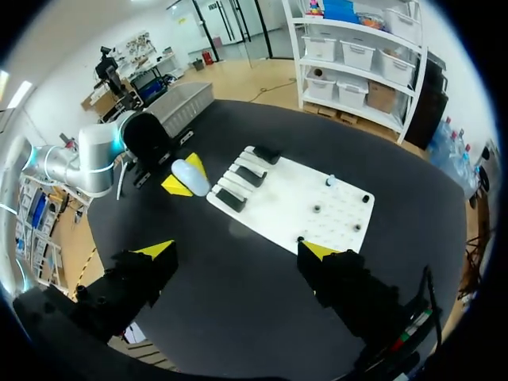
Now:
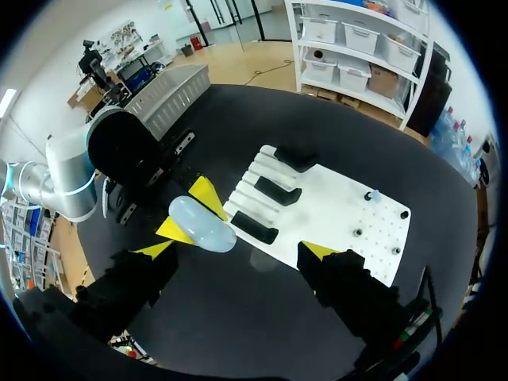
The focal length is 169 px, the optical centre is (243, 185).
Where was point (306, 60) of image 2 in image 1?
[308, 78]
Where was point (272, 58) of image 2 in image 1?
[278, 76]
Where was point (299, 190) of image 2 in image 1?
[265, 173]
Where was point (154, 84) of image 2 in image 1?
[167, 96]
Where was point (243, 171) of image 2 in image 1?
[230, 163]
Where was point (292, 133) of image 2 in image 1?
[272, 138]
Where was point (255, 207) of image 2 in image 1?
[235, 188]
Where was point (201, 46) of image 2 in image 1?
[212, 61]
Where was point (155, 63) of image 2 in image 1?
[168, 75]
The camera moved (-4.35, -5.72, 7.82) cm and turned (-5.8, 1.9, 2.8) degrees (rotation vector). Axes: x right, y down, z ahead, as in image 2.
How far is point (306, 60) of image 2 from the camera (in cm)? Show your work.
Same point in image 1: (308, 78)
Lens distortion: too large to triangulate
Estimated depth ≈ 108.5 cm
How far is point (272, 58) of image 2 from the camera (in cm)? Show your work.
Same point in image 1: (278, 76)
Lens distortion: too large to triangulate
Estimated depth ≈ 196.1 cm
